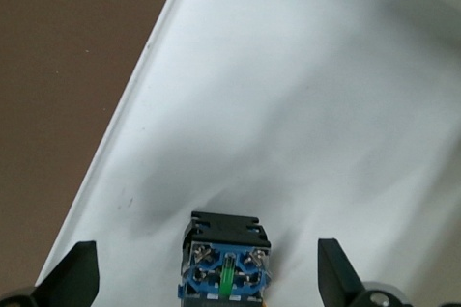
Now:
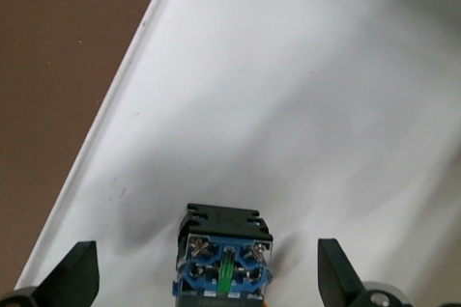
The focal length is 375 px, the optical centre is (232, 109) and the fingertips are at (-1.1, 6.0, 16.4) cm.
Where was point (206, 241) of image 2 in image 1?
[209, 248]
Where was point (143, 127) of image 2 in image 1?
[149, 140]
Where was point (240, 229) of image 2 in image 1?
[240, 236]
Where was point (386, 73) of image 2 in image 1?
[377, 81]
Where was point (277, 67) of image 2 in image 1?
[273, 80]
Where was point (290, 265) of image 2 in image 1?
[290, 266]
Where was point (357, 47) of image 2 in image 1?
[347, 58]
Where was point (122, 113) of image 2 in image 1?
[129, 128]
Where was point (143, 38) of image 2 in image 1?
[148, 58]
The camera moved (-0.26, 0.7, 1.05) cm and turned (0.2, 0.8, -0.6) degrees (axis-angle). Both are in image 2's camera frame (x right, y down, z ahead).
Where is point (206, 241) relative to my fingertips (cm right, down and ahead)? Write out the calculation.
Match in image 1: (209, 248)
Lens distortion: small
Without the rotation = (209, 248) rotated by (-0.2, -0.8, 0.6) degrees = (202, 249)
Disparity in y = 249 − 241 = 8 px, too small to triangulate
Estimated depth ≈ 14.2 cm
Right of the camera = (x − centre x) × depth ÷ focal length = (206 − 232) × 14.2 ÷ 375 = -1.0 cm
Down from the camera = (y − centre y) × depth ÷ focal length = (241 − 109) × 14.2 ÷ 375 = 5.0 cm
From the fingertips = (right, down, depth) − fingertips = (-1.0, 5.0, 14.2) − (-1.1, 6.0, 16.4) = (0.1, -1.0, -2.2) cm
Between the fingers? maybe
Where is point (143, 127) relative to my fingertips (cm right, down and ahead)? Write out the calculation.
Match in image 1: (149, 140)
Lens distortion: small
Without the rotation = (149, 140) rotated by (-0.2, -0.8, 0.6) degrees = (143, 141)
Disparity in y = 141 − 127 = 14 px
Pixels from centre = 141 − 109 = 32 px
Depth = (focal length × move down − pixels from centre × move ahead) ÷ disparity = (375 × 0.7 − 32 × 1.05) ÷ 14 = (262.5 − 33.6) ÷ 14 = 228.9 ÷ 14 = 16.4 cm
Right of the camera = (x − centre x) × depth ÷ focal length = (143 − 232) × 16.4 ÷ 375 = -3.9 cm
Down from the camera = (y − centre y) × depth ÷ focal length = (127 − 109) × 16.4 ÷ 375 = 0.8 cm
From the fingertips = (right, down, depth) − fingertips = (-3.9, 0.8, 16.4) − (-1.1, 6.0, 16.4) = (-2.8, -5.2, 0.0) cm
Between the fingers? no
